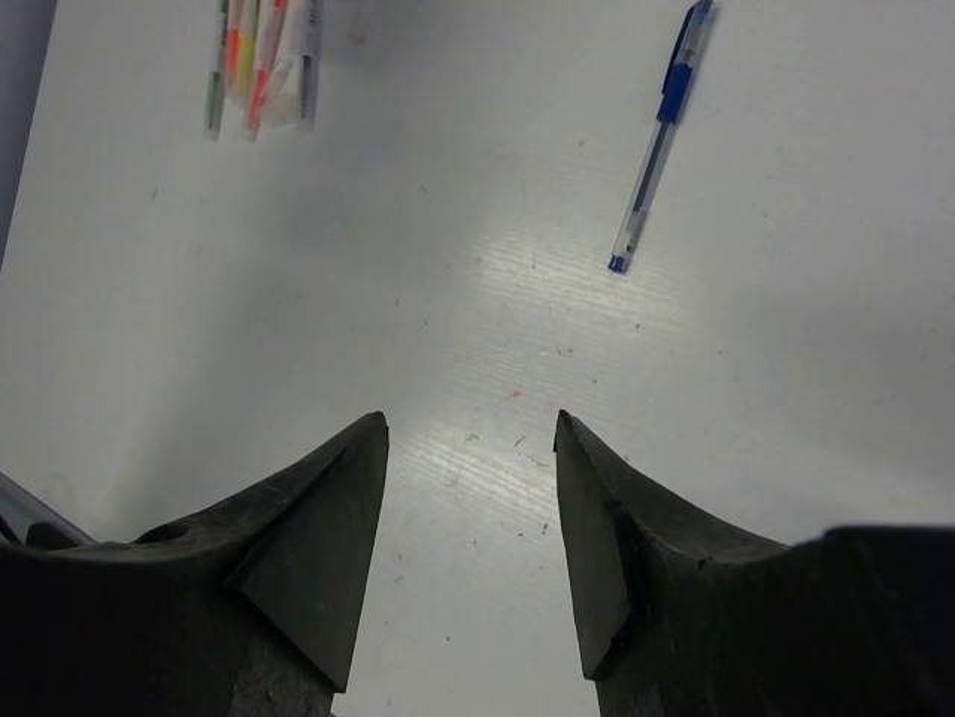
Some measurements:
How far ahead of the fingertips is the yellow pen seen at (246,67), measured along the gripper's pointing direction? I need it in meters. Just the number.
0.386
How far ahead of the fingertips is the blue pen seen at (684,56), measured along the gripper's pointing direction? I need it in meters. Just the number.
0.241
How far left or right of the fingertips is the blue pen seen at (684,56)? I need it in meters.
right 0.107
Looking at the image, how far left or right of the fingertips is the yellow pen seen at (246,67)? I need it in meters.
left 0.189
